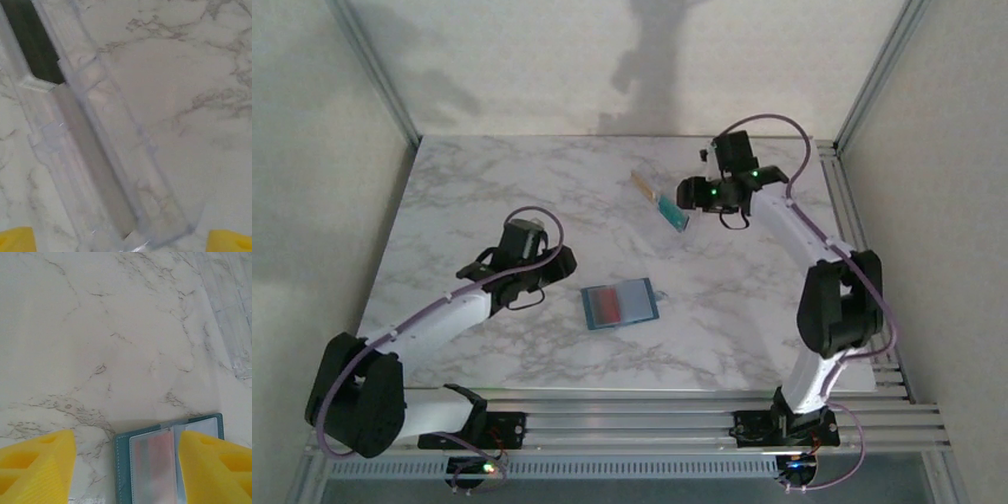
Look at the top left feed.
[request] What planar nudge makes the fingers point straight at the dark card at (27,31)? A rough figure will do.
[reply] 60 millimetres to the left, 46 millimetres up.
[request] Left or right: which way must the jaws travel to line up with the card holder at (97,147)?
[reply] Left.
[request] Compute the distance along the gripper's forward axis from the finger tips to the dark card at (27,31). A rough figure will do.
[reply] 128 millimetres.
